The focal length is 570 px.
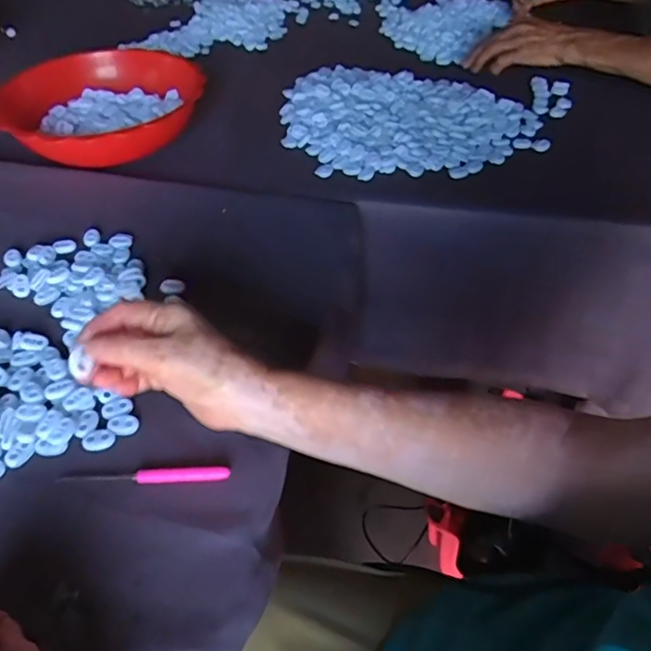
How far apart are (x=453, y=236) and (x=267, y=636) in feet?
1.448

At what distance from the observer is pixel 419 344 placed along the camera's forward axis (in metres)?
0.724

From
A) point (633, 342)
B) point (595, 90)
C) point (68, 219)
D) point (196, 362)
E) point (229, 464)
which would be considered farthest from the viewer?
point (595, 90)

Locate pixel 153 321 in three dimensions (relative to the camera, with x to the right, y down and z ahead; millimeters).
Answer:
(-113, -2, 377)

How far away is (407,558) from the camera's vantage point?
2.770 ft

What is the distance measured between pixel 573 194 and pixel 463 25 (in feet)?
1.347

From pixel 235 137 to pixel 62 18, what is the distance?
2.165ft

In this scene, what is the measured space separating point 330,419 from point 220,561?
11.3cm

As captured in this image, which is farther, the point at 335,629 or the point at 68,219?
the point at 68,219

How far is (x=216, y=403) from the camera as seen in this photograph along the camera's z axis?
35.8cm

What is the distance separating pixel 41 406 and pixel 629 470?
39.7cm

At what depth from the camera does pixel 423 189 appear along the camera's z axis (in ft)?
2.183

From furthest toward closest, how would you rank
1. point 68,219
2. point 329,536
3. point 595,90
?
point 329,536 → point 595,90 → point 68,219

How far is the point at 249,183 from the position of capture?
2.188 ft

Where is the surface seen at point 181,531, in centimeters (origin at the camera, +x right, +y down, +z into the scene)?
(-9.4, 13.4, 37.5)

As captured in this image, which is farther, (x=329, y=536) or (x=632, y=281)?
(x=329, y=536)

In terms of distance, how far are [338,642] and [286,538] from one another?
0.450 metres

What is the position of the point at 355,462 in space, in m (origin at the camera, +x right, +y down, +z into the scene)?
(0.020, 0.091, 0.382)

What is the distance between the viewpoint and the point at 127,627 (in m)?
0.334

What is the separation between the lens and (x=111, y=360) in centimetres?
37.0

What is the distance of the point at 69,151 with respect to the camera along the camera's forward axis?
63.6cm

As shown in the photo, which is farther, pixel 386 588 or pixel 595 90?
pixel 595 90

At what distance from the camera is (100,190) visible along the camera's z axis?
643 millimetres
